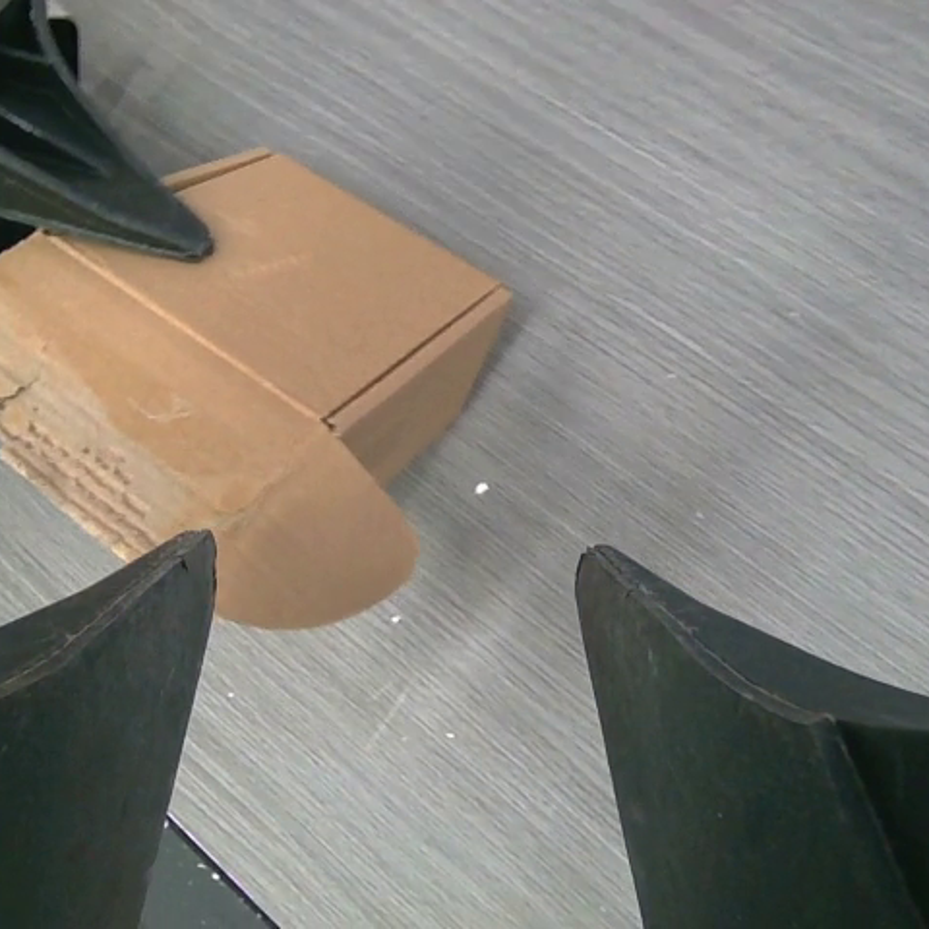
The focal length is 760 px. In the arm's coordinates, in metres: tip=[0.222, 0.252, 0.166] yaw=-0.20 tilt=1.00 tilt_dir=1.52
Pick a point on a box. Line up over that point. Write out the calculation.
Box: at (242, 395)
Spot straight below the gripper: (488, 551)
Offset right in the picture ≈ -0.049 m
Offset up in the picture ≈ 0.040 m
Picture right, in the arm's axes = (cos(yaw), sin(yaw)) = (cos(-0.20), sin(-0.20)) = (0.980, -0.199)
Picture up, in the arm's axes = (-sin(yaw), cos(yaw)) = (0.199, 0.980)
Move = offset right × picture right + offset up × picture up = -0.049 × (0.980, -0.199) + 0.040 × (0.199, 0.980) = (-0.040, 0.049) m
Goal = tip + move = (0.222, 0.252) + (-0.040, 0.049) = (0.182, 0.301) m
Length of the move = √((-0.040)² + 0.049²) = 0.063 m
Lined up to begin with (within 0.02 m)? 0.063 ≥ 0.02, so no
